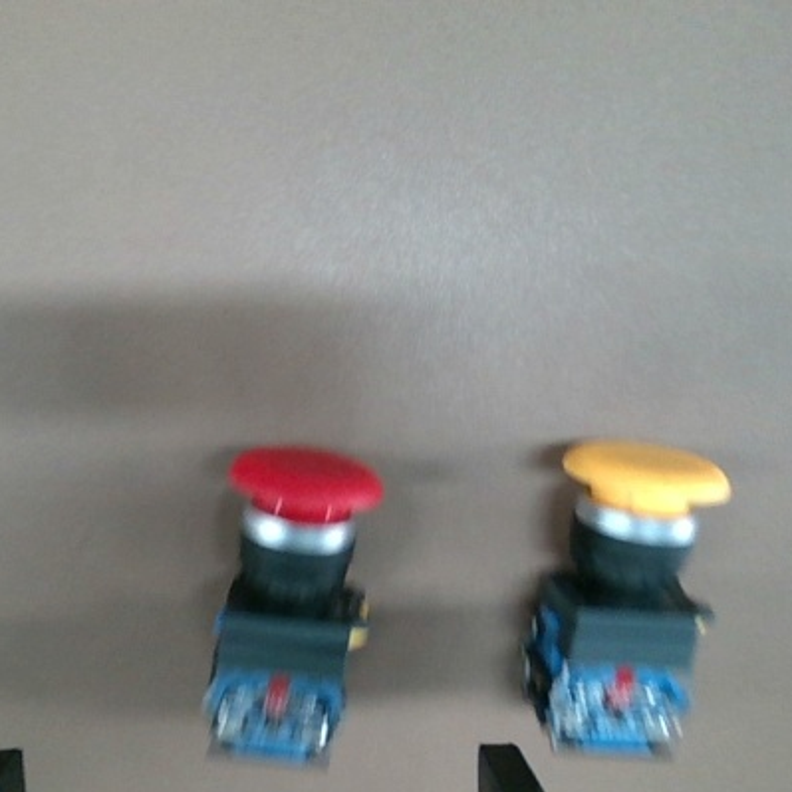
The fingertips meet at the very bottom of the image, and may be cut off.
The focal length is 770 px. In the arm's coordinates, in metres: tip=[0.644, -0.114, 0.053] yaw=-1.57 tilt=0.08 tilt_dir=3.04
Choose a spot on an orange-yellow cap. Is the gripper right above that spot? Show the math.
Orange-yellow cap: pixel (646, 477)
Where the gripper would land: (259, 687)
Offset right in the picture: about 0.094 m
Offset up in the picture: about 0.054 m
Picture right, in the arm's axes = (cos(yaw), sin(yaw)) = (cos(-1.57), sin(-1.57)) = (0.001, -1.000)
Picture up, in the arm's axes = (-sin(yaw), cos(yaw)) = (1.000, 0.001)
Move = offset right * picture right + offset up * picture up = 0.094 * (0.001, -1.000) + 0.054 * (1.000, 0.001) = (0.054, -0.094) m
Target = tip + move = (0.644, -0.114) + (0.054, -0.094) = (0.698, -0.208) m
Length of the move = sqrt(0.054^2 + (-0.094)^2) = 0.108 m
Lined up (within 0.02 m)? 0.108 >= 0.02, so no
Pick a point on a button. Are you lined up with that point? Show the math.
Button: pixel (298, 596)
Where the gripper would land: (259, 687)
Offset right in the picture: about 0.011 m
Offset up in the picture: about 0.024 m
Picture right, in the arm's axes = (cos(yaw), sin(yaw)) = (cos(-1.57), sin(-1.57)) = (0.001, -1.000)
Picture up, in the arm's axes = (-sin(yaw), cos(yaw)) = (1.000, 0.001)
Move = offset right * picture right + offset up * picture up = 0.011 * (0.001, -1.000) + 0.024 * (1.000, 0.001) = (0.024, -0.011) m
Target = tip + move = (0.644, -0.114) + (0.024, -0.011) = (0.668, -0.125) m
Length of the move = sqrt(0.024^2 + (-0.011)^2) = 0.026 m
Lined up (within 0.02 m)? 0.026 >= 0.02, so no
